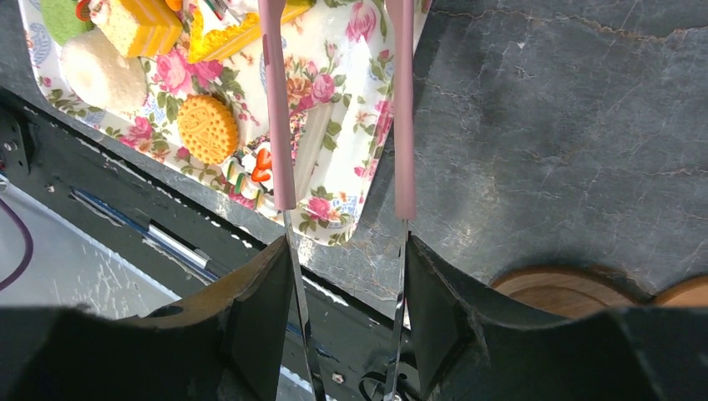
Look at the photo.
Tell me whether the green macaron sits left of the fingers. (yes/no) Yes
Say whether the yellow cake at (139, 24) is left of the gripper. (yes/no) Yes
i need the depth for the green macaron
[cm] Leave out the unit. 26.1
